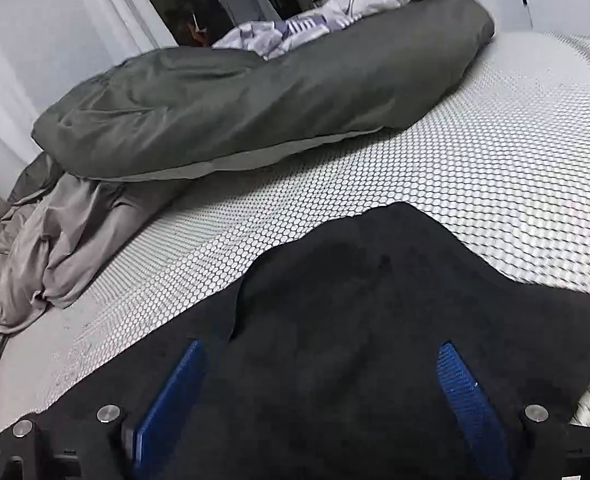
Input: Pixel column 492, row 132 further away than pixel column 477, row 20? (yes/no)
Output: No.
Input: Pixel column 168, row 64 further away than pixel column 552, row 315? (yes/no)
Output: Yes.
Input: Pixel column 84, row 353 further away than pixel column 563, row 120? (yes/no)
Output: Yes.
Input: what is distance of pixel column 313, row 416 to the camera
Output: 20.3 cm.
Input: Determine the distance from pixel column 492, row 132 to pixel column 477, row 20.
Output: 37.6 cm.
